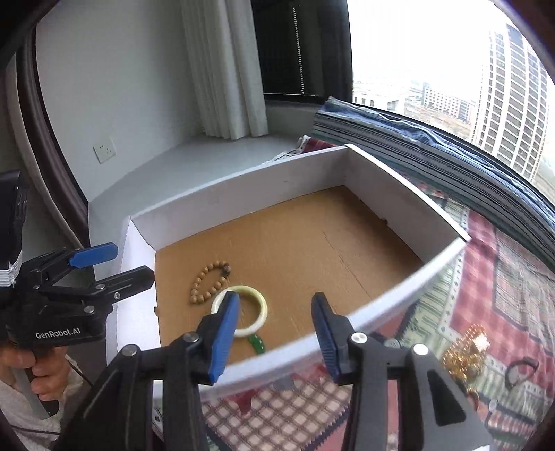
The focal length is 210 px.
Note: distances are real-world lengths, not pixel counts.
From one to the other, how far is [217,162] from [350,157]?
441 mm

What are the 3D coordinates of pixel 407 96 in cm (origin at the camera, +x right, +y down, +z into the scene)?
(43.3, -46.6, 47.1)

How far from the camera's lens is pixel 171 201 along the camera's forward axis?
1.107ft

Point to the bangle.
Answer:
(262, 304)

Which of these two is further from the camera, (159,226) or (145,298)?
(159,226)

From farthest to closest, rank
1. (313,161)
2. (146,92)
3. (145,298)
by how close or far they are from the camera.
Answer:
(146,92) > (313,161) > (145,298)

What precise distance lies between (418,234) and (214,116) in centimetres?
85.5

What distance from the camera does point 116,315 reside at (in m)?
0.189

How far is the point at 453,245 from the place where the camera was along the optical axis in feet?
0.684

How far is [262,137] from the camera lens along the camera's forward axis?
76.2cm

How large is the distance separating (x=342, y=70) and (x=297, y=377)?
2.736 ft

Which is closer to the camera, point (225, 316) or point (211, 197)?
point (225, 316)

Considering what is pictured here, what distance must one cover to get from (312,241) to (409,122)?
462 mm

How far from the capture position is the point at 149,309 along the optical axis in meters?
0.277

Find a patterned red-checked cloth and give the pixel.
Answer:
[503,277]

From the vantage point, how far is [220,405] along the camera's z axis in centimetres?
20.0

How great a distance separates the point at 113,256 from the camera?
0.182m

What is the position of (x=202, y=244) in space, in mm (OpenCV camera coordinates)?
(-137, 9, 390)

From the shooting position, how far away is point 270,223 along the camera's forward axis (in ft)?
1.335
